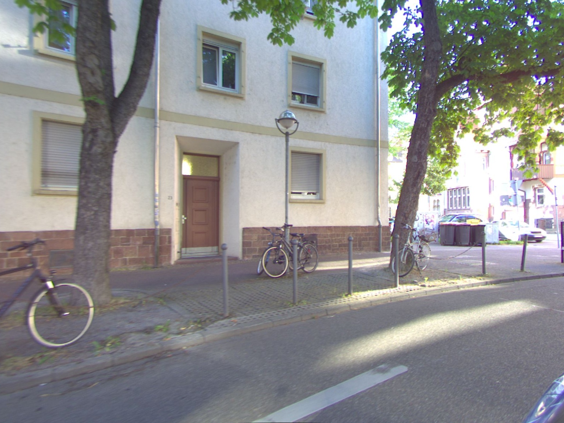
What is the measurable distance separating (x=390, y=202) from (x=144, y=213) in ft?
28.1

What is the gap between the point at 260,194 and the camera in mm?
10856

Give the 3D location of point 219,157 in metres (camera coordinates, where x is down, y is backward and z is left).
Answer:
(-1.62, -10.97, 1.96)

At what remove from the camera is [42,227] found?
7.78 meters

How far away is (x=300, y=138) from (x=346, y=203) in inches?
108

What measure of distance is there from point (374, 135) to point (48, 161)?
1006 centimetres

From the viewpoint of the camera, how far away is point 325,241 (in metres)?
11.9

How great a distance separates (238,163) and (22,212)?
5.38 meters

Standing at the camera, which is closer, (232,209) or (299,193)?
(232,209)

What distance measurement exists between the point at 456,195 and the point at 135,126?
44.4m

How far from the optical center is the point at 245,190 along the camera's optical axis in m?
10.6

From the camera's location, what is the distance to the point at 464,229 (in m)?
16.6

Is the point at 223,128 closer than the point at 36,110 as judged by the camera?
No

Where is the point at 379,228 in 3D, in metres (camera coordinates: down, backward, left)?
(0.59, -12.72, -3.57)

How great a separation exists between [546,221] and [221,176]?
1249 inches

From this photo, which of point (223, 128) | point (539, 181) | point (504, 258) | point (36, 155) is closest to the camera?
point (36, 155)

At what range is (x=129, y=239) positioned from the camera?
8792mm

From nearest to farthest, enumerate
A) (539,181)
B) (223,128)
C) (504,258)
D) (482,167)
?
1. (223,128)
2. (504,258)
3. (539,181)
4. (482,167)

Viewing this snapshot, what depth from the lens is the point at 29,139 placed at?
7.66m

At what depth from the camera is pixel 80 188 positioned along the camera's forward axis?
5.21 metres

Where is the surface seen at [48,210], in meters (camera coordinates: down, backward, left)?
(-0.03, -7.86, 5.21)

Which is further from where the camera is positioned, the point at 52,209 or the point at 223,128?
the point at 223,128

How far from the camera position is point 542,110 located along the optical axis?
1074cm
